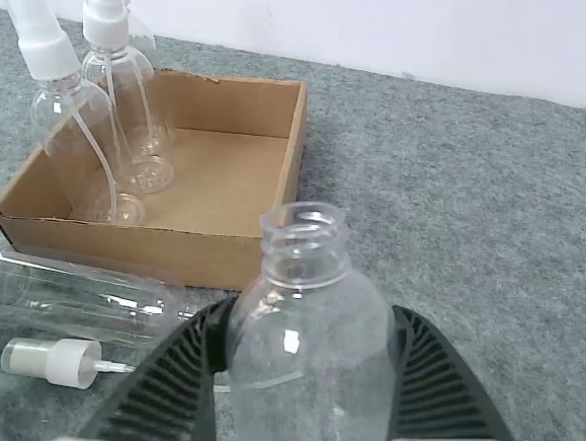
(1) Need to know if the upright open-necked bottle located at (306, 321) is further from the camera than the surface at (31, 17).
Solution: No.
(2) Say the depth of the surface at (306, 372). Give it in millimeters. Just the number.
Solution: 111
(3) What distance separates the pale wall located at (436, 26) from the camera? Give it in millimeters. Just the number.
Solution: 382
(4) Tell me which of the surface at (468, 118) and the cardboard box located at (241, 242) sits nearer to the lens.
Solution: cardboard box located at (241, 242)
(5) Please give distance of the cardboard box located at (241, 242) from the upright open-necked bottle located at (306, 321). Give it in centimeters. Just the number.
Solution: 12.2
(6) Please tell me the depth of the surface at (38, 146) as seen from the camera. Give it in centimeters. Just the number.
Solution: 27.8
